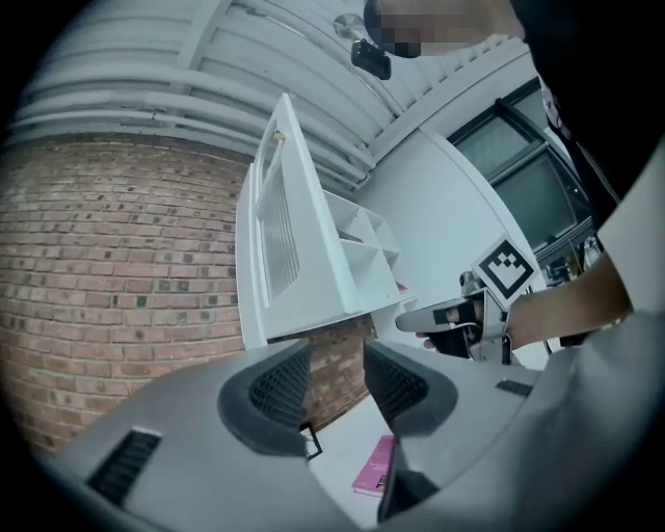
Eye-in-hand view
Query: Compared with the spot at pixel (411,164), is the spot at pixel (442,306) closer to the camera? True or false?
Result: true
Query: Of the spot at pixel (415,263) and the spot at pixel (249,253), is the latter farther from the camera? True or false?
Result: false
Query: Depth-wise, the spot at pixel (207,294) or the spot at pixel (401,284): which comes first?
Result: the spot at pixel (207,294)
Query: distance camera the spot at pixel (296,346)
In cm, please.
Result: 9.6cm
Query: Measure how far the spot at pixel (411,164) and the spot at pixel (249,253) are from each other. In cm, please.
Result: 165.2cm
